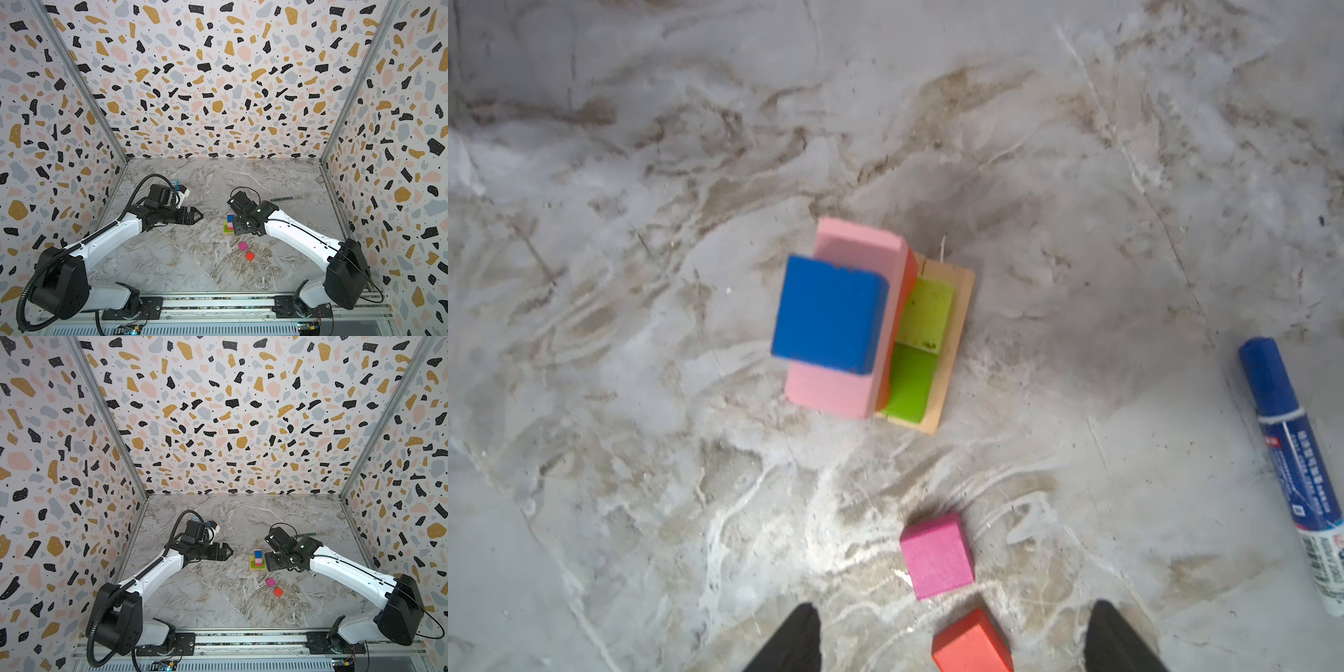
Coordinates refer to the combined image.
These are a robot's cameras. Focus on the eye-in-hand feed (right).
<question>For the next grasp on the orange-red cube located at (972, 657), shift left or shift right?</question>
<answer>right</answer>
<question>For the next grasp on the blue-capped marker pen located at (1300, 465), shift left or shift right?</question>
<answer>right</answer>
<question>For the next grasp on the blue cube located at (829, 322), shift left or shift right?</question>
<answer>left</answer>
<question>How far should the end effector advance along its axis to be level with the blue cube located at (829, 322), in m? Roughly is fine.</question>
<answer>0.06m</answer>
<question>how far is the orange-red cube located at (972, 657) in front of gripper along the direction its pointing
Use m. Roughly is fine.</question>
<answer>0.07m</answer>
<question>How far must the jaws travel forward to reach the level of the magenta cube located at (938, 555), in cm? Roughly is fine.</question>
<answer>9cm</answer>
